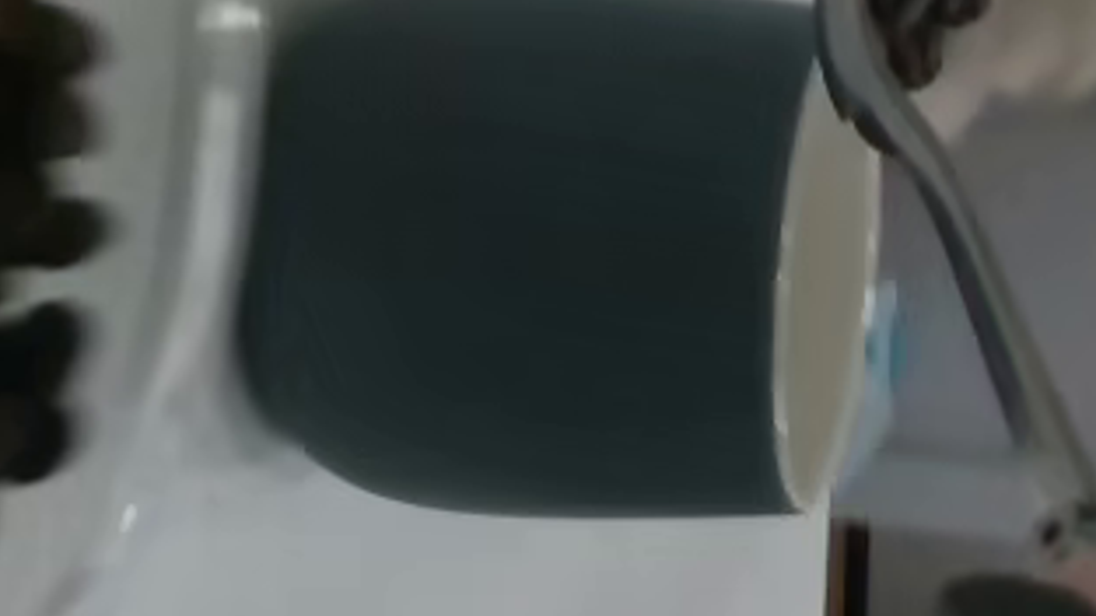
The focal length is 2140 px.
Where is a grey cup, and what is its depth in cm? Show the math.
Position in the image: (533, 239)
Endpoints: (254, 227), (779, 252)
Size in the image = sqrt((779 - 254)**2 + (252 - 227)**2) = 526 px
Actual size ~ 8.5 cm
Distance = focal length * actual size / size in the image = 2140 * 8.5 / 526 = 34.6 cm
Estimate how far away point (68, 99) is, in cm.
15.2
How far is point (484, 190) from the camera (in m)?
0.33
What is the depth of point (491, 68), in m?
0.34
